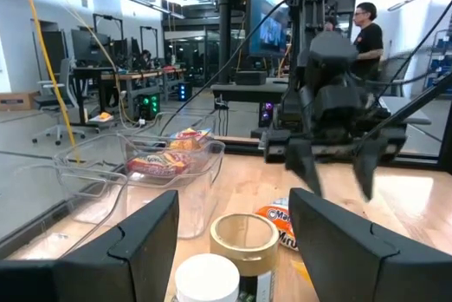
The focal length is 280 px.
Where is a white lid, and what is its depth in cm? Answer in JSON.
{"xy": [206, 275], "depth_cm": 19.0}
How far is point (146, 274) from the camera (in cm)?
6.9
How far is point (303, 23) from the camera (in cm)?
50.5
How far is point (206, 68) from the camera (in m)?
5.01
